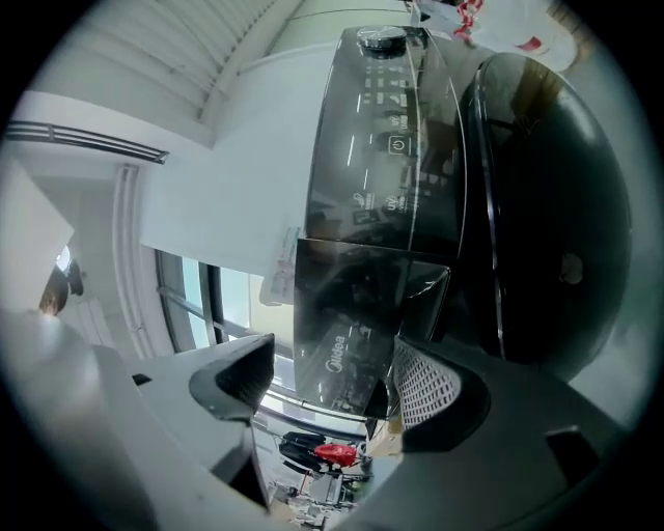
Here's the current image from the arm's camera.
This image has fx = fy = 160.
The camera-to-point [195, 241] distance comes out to 4.3ft.
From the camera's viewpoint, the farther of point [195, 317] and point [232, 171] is point [195, 317].
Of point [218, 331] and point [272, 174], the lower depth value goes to point [272, 174].
